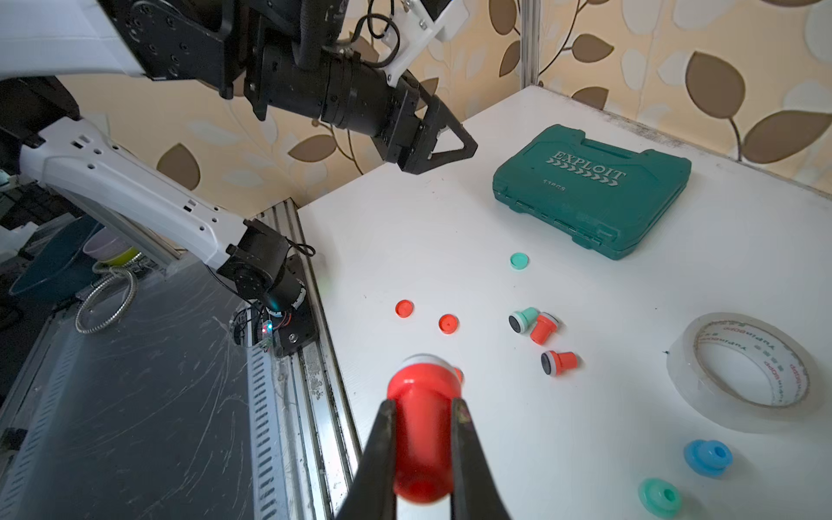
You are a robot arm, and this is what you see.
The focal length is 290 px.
How far the fingers are from the red stamp at pixel (423, 382)? -> 1.1 cm
